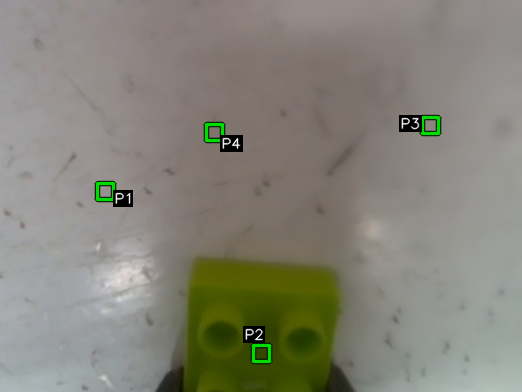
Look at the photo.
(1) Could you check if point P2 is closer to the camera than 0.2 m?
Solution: yep
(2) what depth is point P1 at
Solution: 0.080 m
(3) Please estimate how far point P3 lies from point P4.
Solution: 0.043 m
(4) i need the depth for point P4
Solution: 0.076 m
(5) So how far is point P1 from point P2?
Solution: 0.046 m
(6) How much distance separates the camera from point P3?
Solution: 0.077 m
